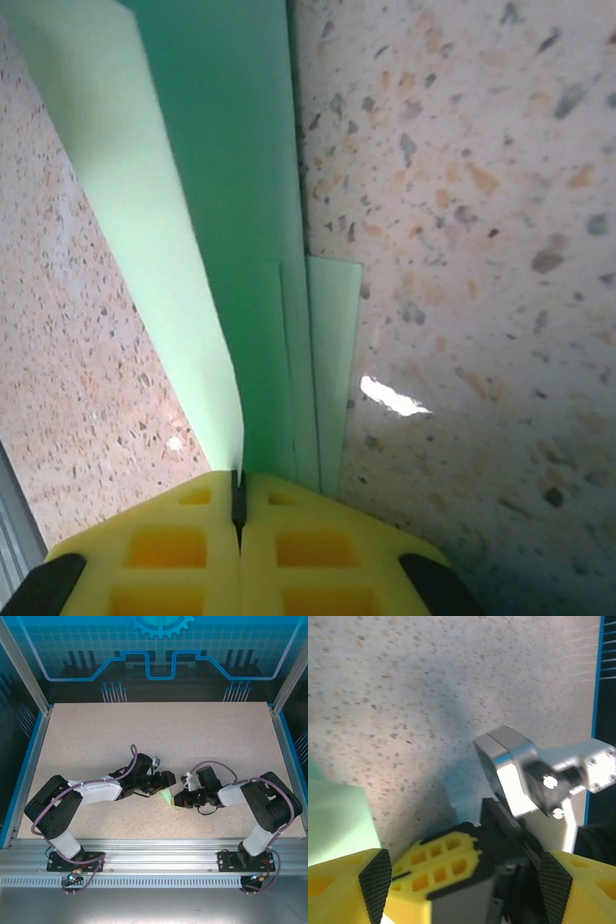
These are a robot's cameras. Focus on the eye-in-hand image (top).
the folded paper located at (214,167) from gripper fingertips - 6.0 centimetres
